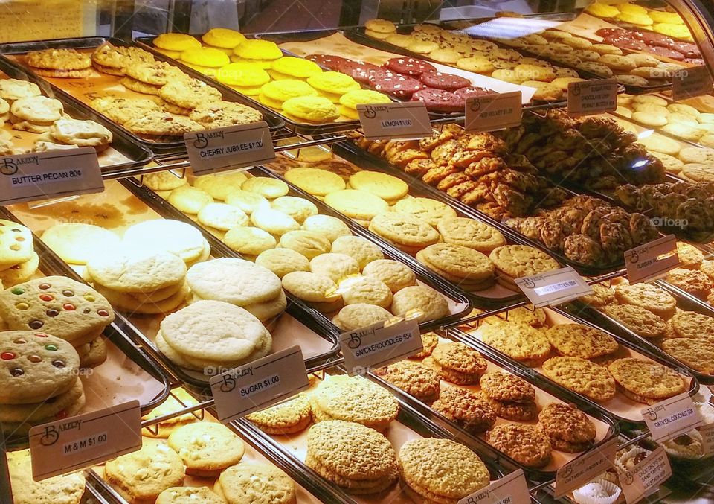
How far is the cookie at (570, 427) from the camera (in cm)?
220.1
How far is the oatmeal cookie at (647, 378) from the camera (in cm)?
245.1
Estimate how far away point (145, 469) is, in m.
1.80
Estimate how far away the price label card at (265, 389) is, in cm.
156.4
